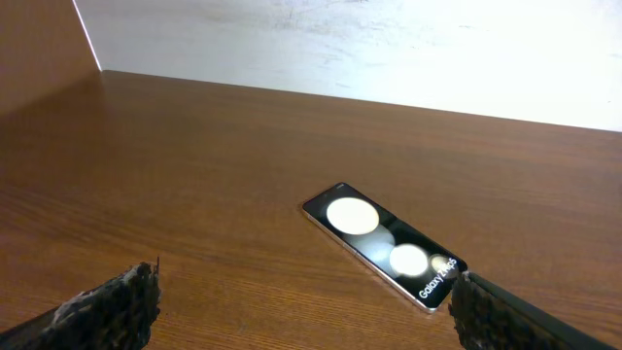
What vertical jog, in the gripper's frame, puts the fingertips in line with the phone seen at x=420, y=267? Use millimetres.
down: 136mm

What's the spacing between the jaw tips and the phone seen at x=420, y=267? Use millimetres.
232mm

